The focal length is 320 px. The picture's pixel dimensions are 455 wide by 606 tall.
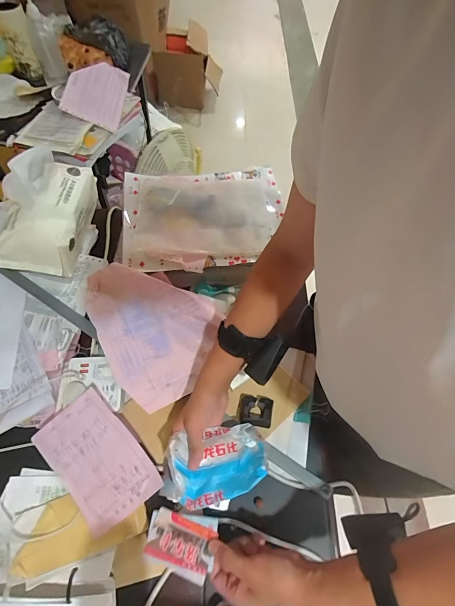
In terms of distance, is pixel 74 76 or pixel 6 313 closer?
pixel 6 313

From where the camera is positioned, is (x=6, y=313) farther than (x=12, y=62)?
No

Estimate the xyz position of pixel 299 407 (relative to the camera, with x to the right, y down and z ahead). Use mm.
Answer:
(119, 174, 534)

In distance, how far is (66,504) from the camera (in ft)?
1.520

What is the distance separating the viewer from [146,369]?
515 millimetres

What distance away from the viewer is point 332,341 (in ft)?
1.105

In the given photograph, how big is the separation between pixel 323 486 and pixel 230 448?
0.530 ft

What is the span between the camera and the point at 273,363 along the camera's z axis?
0.440 meters

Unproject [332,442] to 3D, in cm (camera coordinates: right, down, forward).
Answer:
(16.8, 22.4, 51.5)

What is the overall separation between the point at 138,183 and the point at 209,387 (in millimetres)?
440

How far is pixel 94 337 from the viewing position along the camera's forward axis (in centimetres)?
55.0

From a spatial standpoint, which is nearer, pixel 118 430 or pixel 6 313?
pixel 118 430

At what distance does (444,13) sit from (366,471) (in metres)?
0.541

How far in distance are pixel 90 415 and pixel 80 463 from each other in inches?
2.79

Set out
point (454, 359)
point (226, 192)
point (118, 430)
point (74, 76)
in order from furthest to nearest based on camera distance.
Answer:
1. point (74, 76)
2. point (226, 192)
3. point (118, 430)
4. point (454, 359)

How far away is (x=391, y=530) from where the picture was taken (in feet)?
1.233

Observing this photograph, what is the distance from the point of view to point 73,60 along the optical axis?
100.3cm

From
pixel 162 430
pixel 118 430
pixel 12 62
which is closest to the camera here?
pixel 118 430

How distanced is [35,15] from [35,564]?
48.20 inches

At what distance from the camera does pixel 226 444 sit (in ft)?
1.486

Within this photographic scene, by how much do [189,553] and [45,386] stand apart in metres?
0.328

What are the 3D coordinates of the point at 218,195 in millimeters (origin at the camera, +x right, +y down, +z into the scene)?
(-18, -214, 641)

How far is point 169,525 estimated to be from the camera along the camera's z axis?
0.419 meters
